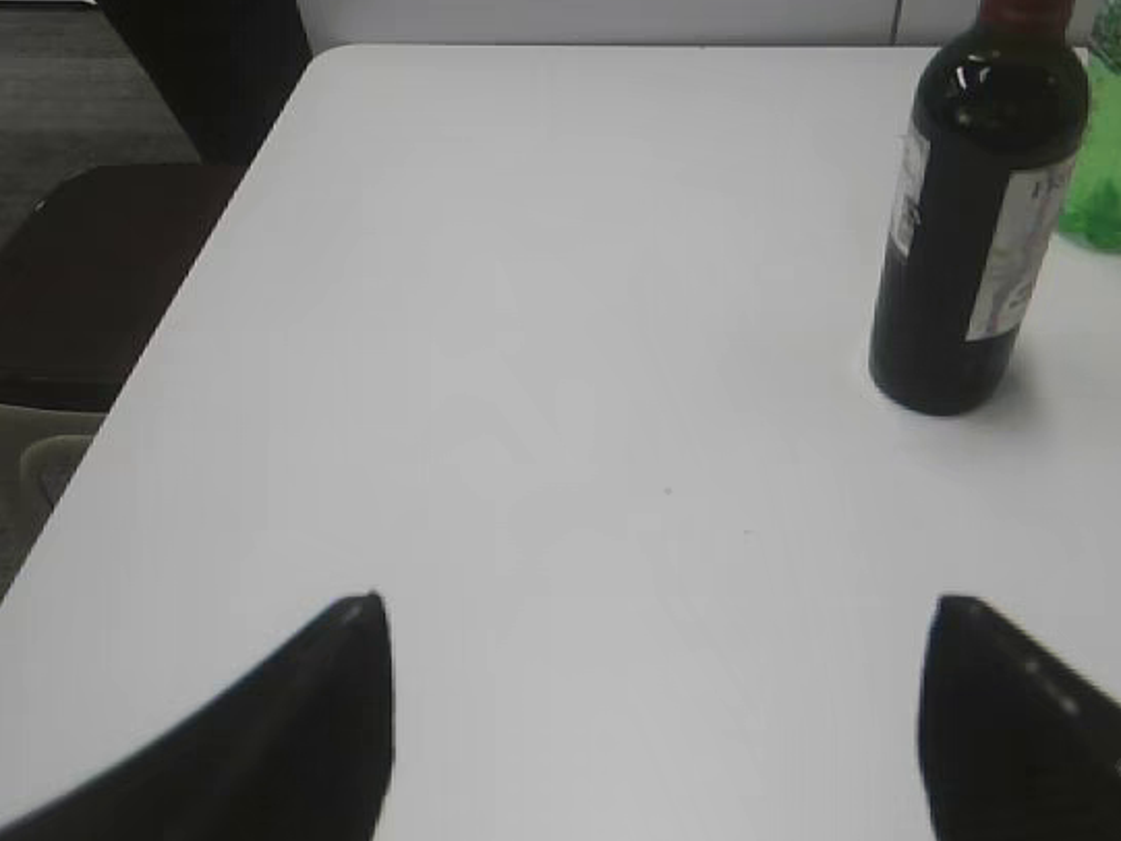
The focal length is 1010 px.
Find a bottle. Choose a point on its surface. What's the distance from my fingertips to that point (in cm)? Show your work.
Where the fingertips would meet: pixel (653, 673), depth ≈ 12.0 cm
Bottle: pixel (997, 119), depth ≈ 33.3 cm
Ahead = object depth - fingertip depth = 33.3 - 12.0 = 21.3 cm
Right of the fingertips ≈ 11.6 cm
Down from the fingertips ≈ -12.4 cm
Total distance = sqrt(ahead^2 + right^2 + down^2) = sqrt(21.3^2 + 11.6^2 + (-12.4)^2) = 27.2 cm
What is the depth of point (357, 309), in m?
0.492
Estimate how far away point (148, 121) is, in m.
1.924
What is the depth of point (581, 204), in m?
0.543
